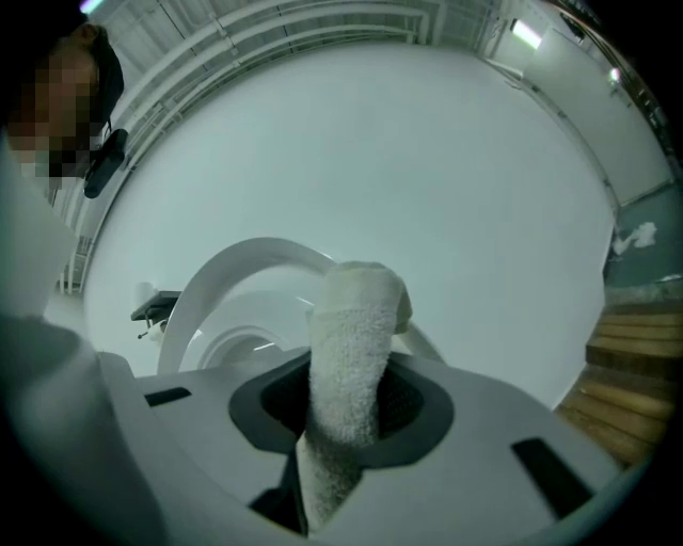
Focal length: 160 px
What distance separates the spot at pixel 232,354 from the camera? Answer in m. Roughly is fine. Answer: Roughly 0.18 meters.
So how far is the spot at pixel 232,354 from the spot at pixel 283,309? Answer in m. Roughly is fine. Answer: Straight line: 0.10 meters.
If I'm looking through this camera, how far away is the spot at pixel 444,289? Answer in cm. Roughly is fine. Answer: 29 centimeters or so.
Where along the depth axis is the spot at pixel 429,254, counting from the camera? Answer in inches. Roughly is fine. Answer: 12 inches.
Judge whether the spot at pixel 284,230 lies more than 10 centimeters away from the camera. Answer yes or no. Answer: yes
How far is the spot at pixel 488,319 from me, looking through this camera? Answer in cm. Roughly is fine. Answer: I'd say 26 centimeters.
